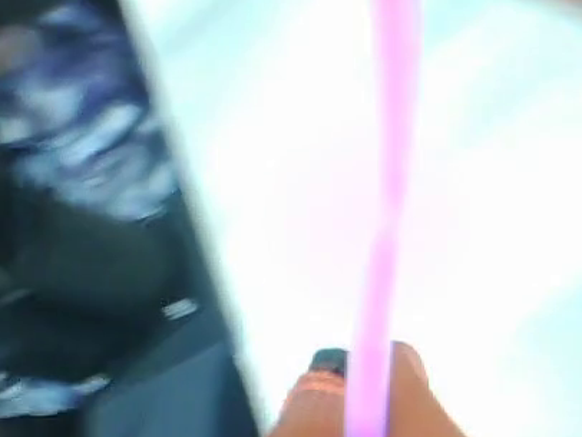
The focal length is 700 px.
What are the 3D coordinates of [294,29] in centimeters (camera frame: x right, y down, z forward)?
(0.3, -12.3, 46.2)

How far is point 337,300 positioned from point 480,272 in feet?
0.26

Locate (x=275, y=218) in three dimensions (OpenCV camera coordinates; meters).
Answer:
(-0.009, 0.000, 0.409)

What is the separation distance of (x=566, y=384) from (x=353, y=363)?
7.73 inches

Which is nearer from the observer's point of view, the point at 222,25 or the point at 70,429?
the point at 70,429

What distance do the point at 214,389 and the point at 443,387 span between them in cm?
13.2

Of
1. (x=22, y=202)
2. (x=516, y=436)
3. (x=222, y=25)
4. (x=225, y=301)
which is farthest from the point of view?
(x=222, y=25)

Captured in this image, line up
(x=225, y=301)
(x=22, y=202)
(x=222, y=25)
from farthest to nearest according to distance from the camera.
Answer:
(x=222, y=25), (x=225, y=301), (x=22, y=202)

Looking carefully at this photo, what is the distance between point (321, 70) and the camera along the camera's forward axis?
430 mm

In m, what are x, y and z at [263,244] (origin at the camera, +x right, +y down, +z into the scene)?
(-0.016, 0.015, 0.407)

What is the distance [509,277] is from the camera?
1.001 feet

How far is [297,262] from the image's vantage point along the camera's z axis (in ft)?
1.27

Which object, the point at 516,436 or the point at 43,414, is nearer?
the point at 516,436

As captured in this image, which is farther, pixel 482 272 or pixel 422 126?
pixel 422 126

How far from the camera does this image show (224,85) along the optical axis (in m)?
0.49

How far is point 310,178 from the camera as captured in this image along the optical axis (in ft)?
1.32

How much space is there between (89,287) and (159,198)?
0.10 metres

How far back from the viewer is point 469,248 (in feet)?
1.06

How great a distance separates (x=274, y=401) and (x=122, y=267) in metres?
0.11

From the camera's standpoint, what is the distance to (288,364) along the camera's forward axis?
365mm

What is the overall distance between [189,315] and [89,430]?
0.10 meters

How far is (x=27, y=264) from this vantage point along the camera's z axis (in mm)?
335

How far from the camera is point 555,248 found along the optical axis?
11.66 inches
